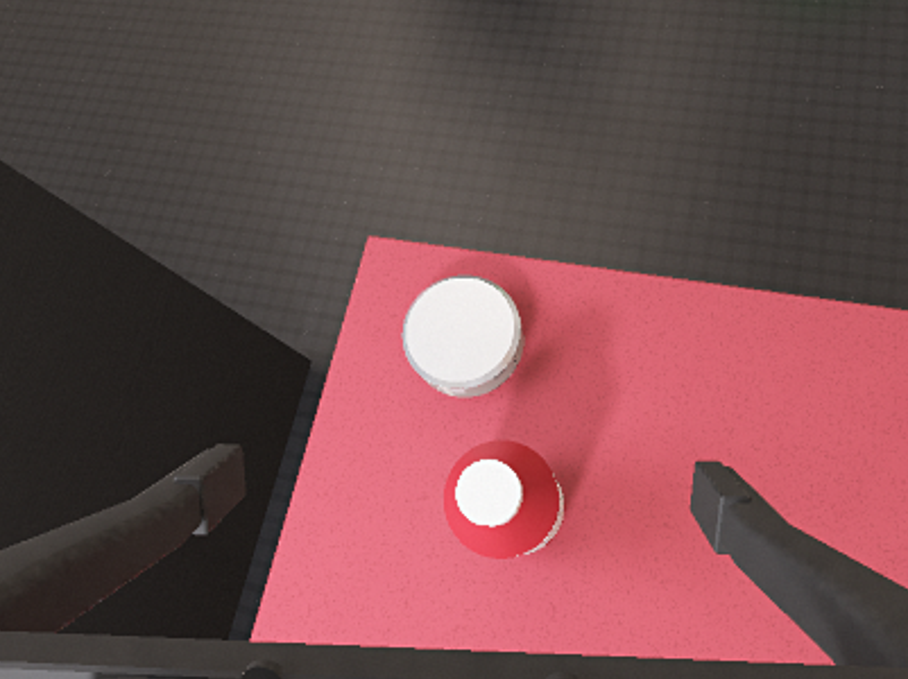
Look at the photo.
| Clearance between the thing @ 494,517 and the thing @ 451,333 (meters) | 0.052 |
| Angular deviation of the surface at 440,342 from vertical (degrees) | 90 |
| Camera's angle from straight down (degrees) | 22 |
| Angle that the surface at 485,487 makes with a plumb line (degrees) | 90 |
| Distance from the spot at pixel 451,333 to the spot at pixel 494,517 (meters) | 0.174 |
